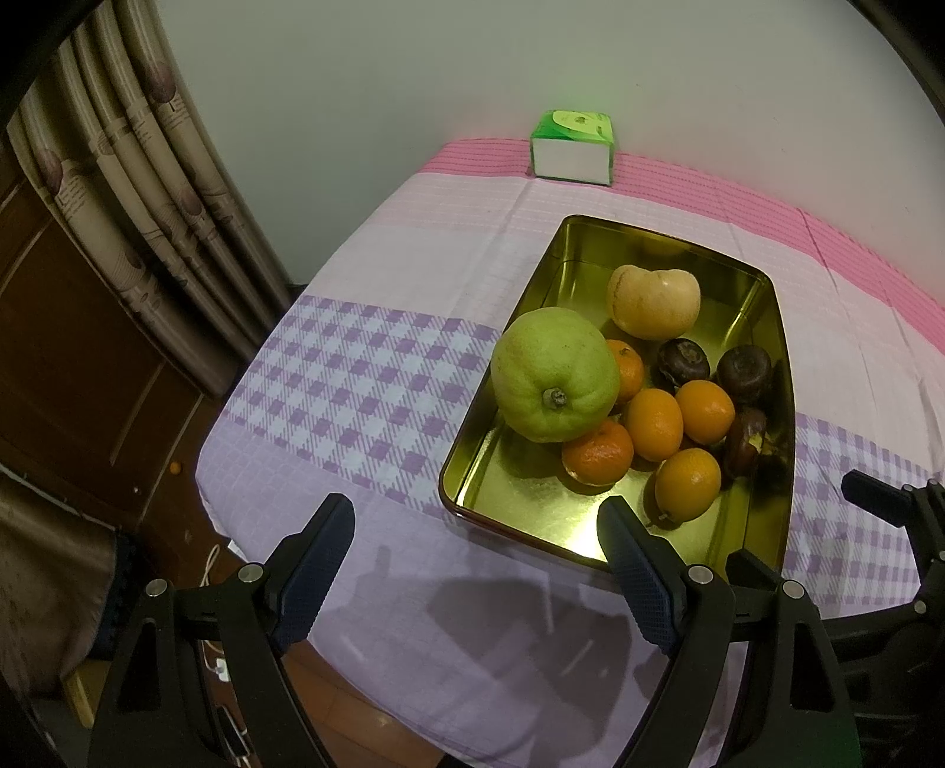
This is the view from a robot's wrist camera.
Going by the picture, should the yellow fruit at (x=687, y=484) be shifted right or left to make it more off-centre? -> right
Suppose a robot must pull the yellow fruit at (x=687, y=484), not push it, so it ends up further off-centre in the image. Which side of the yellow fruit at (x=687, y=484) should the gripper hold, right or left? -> right
